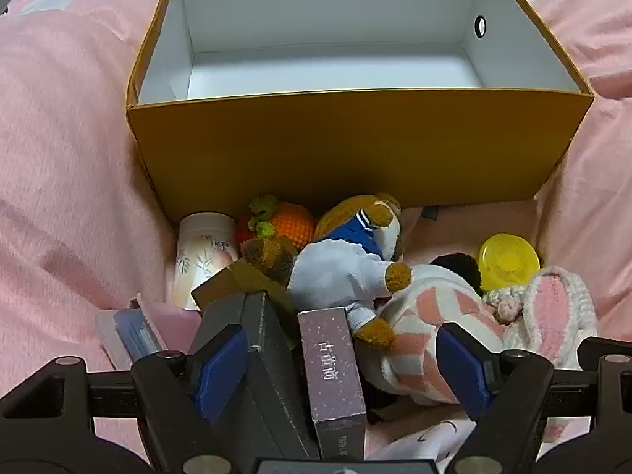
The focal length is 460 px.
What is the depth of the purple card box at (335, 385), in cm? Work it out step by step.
Actual size ≈ 2.4 cm
Edges: (308, 390), (361, 382)
Size in pixels = √((361 - 308)² + (390 - 382)²) = 54 px
Distance = focal length · actual size / size in pixels = 460 · 2.4 / 54 = 20.4 cm
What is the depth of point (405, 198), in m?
0.341
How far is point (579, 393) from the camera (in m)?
0.085
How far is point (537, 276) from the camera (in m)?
0.255
